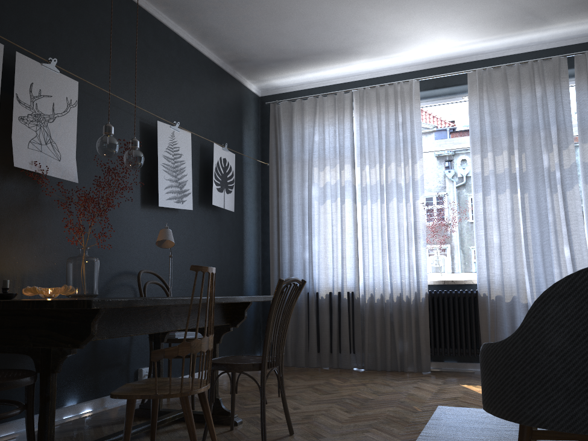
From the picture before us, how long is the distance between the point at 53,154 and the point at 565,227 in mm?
4017

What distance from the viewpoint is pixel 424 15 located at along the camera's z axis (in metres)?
4.46

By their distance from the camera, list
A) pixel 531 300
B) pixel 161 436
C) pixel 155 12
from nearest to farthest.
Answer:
pixel 161 436
pixel 155 12
pixel 531 300

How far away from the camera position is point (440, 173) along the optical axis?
5418mm

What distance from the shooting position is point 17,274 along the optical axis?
2941mm

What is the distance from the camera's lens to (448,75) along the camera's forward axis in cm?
511

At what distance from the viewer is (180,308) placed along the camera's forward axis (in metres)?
2.63

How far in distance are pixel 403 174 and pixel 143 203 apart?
248cm

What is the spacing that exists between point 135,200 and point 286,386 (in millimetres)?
1862

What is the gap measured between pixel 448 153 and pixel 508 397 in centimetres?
414

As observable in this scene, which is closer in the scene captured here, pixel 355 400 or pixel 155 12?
pixel 355 400

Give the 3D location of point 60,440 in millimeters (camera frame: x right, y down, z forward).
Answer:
(-1199, 1131, 2726)

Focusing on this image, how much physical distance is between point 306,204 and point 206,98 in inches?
57.7

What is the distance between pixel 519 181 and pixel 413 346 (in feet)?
5.75

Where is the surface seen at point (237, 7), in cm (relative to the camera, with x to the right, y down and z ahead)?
(-45, -169, 428)

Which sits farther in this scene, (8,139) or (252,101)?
(252,101)

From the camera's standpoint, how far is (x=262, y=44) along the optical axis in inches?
194

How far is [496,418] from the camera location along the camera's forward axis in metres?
3.06

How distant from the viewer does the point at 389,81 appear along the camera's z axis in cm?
551

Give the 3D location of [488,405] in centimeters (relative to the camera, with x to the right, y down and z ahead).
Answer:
(60, 57, 165)

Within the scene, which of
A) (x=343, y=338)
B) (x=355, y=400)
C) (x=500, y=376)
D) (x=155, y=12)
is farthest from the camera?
(x=343, y=338)

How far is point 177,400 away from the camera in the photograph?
12.3ft

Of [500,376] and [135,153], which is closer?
[500,376]
